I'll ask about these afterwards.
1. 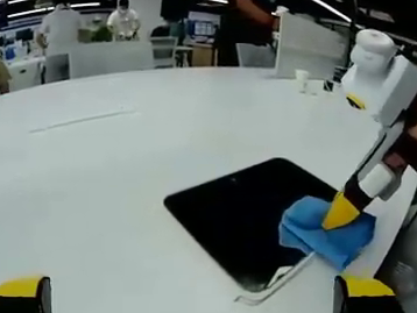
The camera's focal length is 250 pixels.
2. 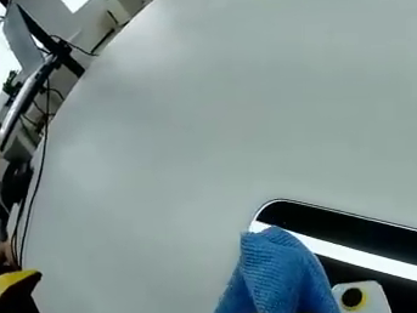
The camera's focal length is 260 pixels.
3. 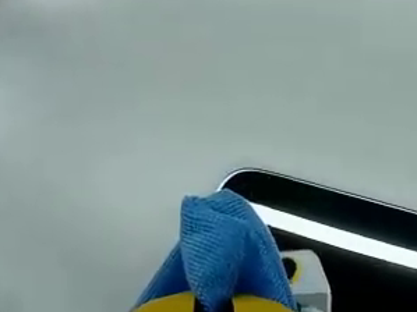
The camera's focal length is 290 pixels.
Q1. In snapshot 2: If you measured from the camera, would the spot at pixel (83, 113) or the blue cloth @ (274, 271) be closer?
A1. The blue cloth @ (274, 271), it seems.

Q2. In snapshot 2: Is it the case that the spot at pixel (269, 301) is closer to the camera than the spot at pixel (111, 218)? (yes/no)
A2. yes

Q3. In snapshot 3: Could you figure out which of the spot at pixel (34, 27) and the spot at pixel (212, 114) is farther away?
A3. It would be the spot at pixel (34, 27).

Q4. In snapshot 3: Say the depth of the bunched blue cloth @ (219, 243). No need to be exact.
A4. It's roughly 10 cm from the lens.

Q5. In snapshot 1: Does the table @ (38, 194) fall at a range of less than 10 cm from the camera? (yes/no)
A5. no

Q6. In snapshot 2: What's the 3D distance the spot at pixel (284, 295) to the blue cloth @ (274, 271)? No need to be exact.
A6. I get 1 cm.

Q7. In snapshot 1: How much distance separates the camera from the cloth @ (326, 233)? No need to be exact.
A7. That's 24 cm.

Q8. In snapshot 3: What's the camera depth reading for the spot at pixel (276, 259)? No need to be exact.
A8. It's about 11 cm away.

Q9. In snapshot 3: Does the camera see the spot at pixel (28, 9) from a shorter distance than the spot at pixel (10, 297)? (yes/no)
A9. no

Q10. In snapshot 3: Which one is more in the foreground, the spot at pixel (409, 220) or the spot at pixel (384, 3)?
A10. I'd say the spot at pixel (409, 220).

